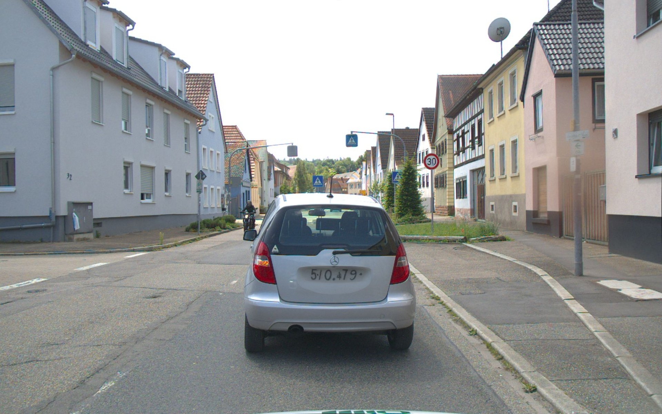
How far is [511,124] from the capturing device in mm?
24864

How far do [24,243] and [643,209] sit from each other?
758 inches

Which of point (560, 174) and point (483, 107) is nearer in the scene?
point (560, 174)

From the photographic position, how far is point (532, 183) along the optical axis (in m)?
21.5

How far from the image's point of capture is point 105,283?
1050 centimetres

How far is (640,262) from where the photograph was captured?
11.2 meters

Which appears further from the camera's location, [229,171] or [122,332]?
[229,171]

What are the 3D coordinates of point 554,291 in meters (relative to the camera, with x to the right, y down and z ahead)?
(3.48, 1.34, 8.88)

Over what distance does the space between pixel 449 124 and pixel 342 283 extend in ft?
131

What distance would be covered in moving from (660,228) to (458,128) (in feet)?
91.0

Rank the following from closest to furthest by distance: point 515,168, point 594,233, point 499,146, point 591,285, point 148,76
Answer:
point 591,285 → point 594,233 → point 515,168 → point 499,146 → point 148,76

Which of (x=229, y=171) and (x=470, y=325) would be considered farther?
(x=229, y=171)

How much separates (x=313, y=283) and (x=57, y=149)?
1724cm

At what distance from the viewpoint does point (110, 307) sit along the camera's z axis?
8075 mm

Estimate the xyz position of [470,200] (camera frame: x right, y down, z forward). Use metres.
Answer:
(8.31, -0.15, 34.54)

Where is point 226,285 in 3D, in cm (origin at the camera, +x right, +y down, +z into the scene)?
(-203, 143, 1024)

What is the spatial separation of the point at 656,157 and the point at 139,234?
2074cm

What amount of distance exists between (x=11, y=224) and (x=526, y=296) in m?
18.5

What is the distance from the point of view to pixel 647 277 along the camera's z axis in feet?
30.5

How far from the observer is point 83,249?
1749 centimetres

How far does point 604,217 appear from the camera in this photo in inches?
598

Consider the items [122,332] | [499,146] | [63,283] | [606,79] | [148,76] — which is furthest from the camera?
[148,76]

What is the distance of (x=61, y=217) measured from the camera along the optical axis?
1963cm
